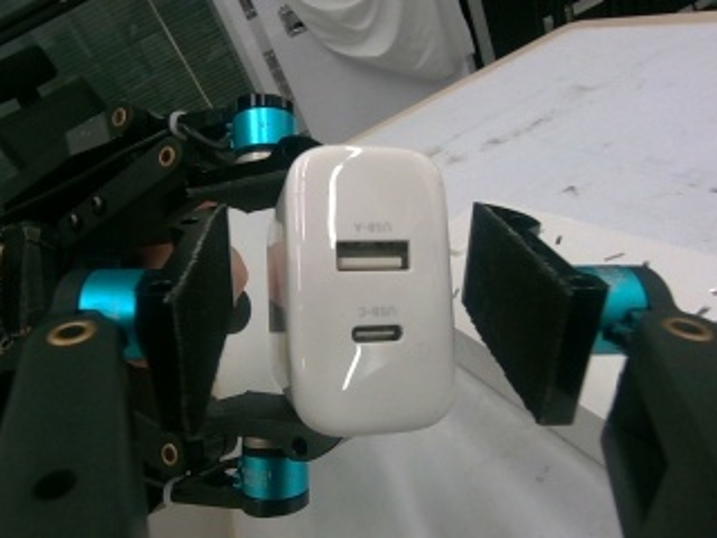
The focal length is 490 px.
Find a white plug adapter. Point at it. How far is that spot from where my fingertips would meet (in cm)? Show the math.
Where the fingertips would meet: at (349, 305), depth ≈ 11.2 cm
White plug adapter: at (359, 245), depth ≈ 8.6 cm
Ahead = object depth − fingertip depth = 8.6 − 11.2 = -2.6 cm
Right of the fingertips ≈ 0.0 cm
Down from the fingertips ≈ -1.3 cm
Straight-line distance = √(ahead² + right² + down²) = √((-2.6)² + 0.0² + (-1.3)²) = 2.9 cm
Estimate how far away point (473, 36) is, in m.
1.73
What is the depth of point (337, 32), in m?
1.55
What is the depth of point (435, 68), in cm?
168.9
